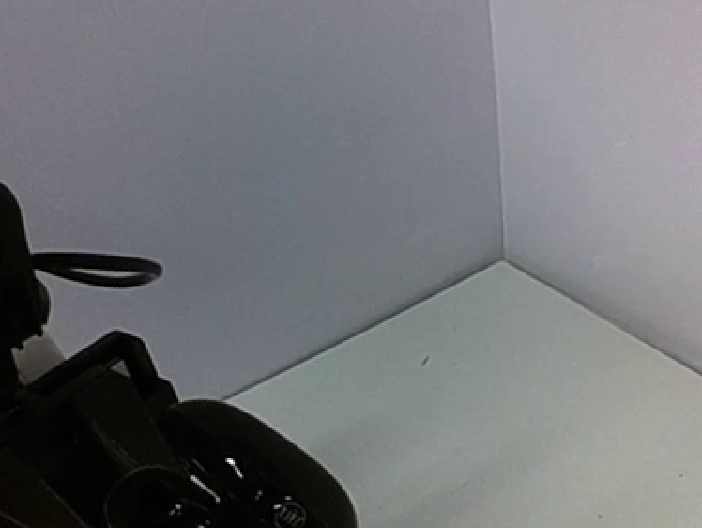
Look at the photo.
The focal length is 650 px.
Operator: For this image, is point (126, 461) less than 0.21 m away from the camera? Yes or no?
Robot: Yes
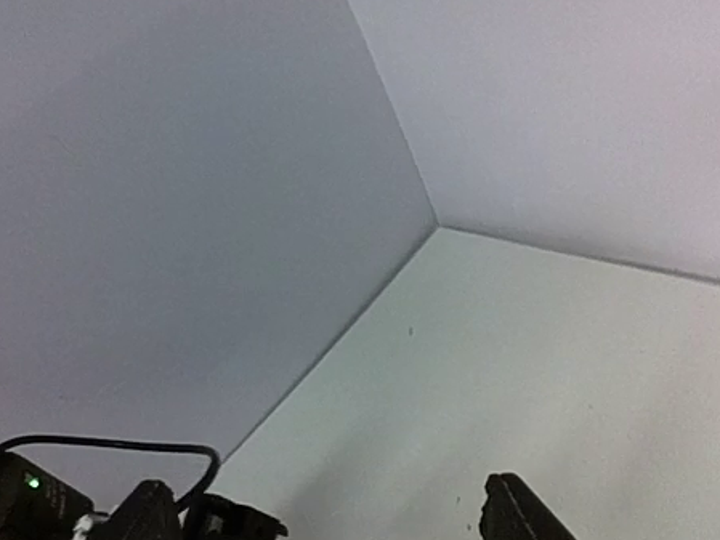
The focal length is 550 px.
Operator: For this image, is point (693, 316) less than 0.2 m away from the camera? Yes or no?
Robot: No
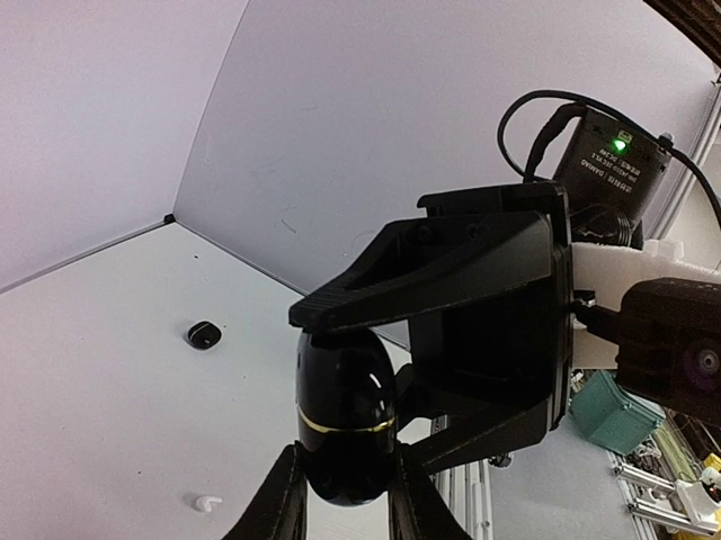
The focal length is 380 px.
Operator: For this image, is point (651, 182) less than 0.098 m away from the camera? Yes or no?
Robot: No
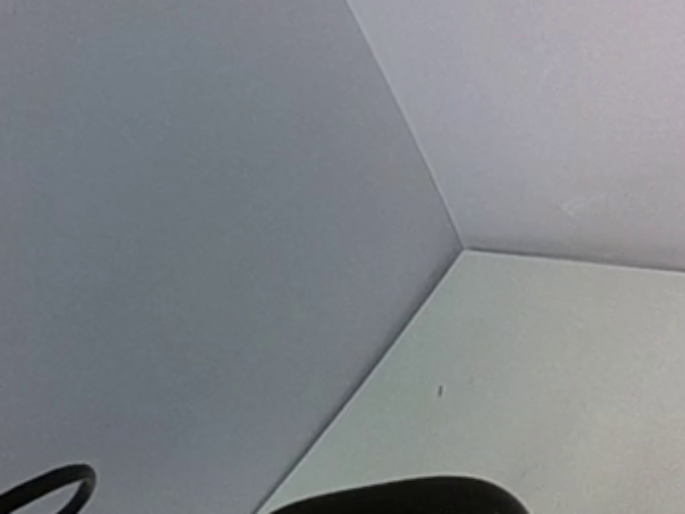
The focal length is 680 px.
Operator: For this image, is point (535, 368) less than 0.4 m away from the camera? Yes or no?
Robot: No
